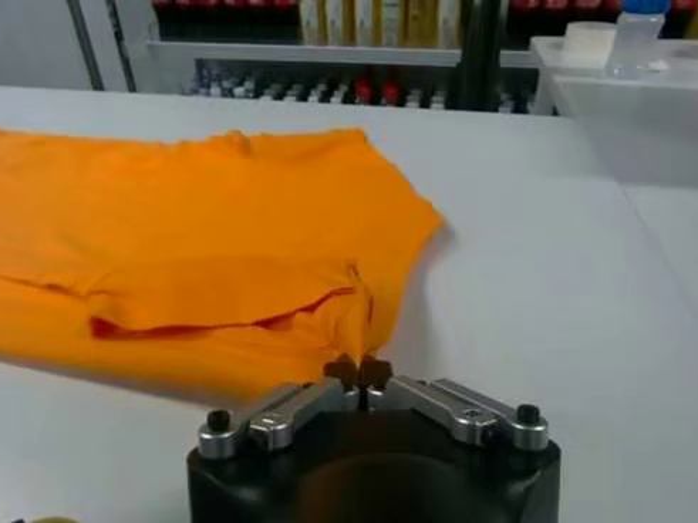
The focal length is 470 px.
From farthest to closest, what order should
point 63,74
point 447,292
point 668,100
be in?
point 63,74 > point 668,100 > point 447,292

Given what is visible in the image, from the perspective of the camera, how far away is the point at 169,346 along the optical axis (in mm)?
257

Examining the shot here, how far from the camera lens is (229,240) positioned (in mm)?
362

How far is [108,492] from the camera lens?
0.202 metres

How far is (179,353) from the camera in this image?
0.252 meters

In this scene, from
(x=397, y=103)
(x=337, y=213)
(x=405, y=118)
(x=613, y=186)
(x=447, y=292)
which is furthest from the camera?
(x=397, y=103)

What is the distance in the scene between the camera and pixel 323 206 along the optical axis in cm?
39.9

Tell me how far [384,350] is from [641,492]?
5.34 inches

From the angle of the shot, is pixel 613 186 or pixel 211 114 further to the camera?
pixel 211 114

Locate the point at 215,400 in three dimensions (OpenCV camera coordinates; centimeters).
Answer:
(-7.1, 7.4, 24.9)

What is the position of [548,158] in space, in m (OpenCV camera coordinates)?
(0.206, -0.107, 0.488)

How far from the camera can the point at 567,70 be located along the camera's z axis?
2.643 feet

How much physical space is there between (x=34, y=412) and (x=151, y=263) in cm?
11.6

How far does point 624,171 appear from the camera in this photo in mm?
468

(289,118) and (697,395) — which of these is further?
(289,118)

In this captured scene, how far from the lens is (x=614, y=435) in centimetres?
22.3

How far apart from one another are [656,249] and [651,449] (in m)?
0.189

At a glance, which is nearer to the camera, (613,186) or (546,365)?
(546,365)

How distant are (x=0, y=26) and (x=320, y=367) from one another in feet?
8.242

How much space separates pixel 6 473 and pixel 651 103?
78.8 cm

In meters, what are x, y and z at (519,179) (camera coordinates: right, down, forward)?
(0.162, -0.078, 0.448)

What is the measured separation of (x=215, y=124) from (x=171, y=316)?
1.227 ft

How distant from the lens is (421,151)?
1.653ft
